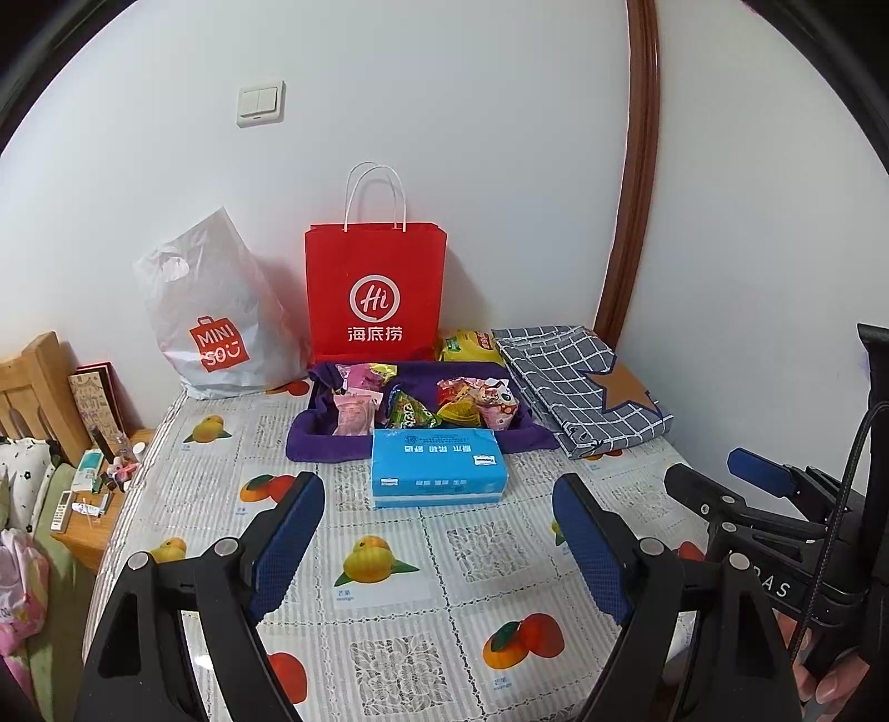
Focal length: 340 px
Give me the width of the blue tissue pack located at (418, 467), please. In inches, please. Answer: Somewhere near 3.6 in.
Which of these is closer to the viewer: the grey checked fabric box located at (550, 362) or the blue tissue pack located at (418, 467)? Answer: The closer one is the blue tissue pack.
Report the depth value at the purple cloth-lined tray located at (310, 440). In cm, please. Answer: Looks like 42.3 cm.
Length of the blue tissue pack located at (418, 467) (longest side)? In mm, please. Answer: Approximately 152 mm.
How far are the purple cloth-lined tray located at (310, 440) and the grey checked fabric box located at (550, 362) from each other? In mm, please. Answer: Just about 481 mm.
